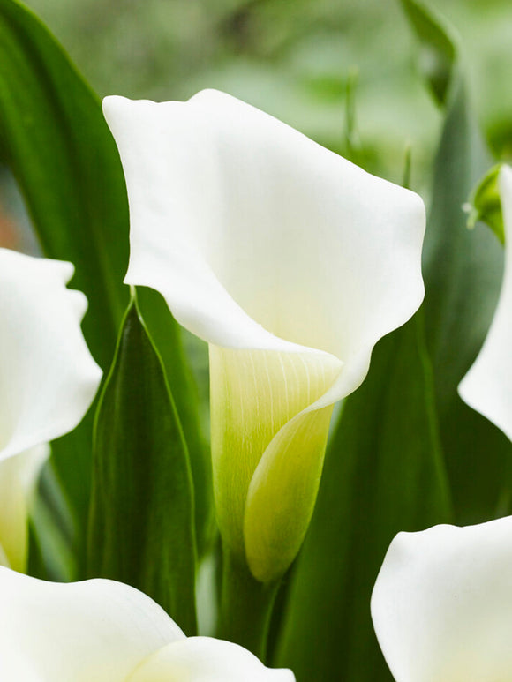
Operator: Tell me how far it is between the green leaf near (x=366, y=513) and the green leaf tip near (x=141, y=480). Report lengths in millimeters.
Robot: approximately 67 mm
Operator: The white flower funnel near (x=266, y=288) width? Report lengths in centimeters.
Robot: approximately 6.4 cm
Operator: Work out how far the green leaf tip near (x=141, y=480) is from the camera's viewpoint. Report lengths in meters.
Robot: approximately 0.320 m
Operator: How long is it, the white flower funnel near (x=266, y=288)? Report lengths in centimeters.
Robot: approximately 10.3 cm
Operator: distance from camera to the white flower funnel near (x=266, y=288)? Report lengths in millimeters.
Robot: approximately 312 mm
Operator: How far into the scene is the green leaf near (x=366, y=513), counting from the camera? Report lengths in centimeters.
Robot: approximately 35.3 cm
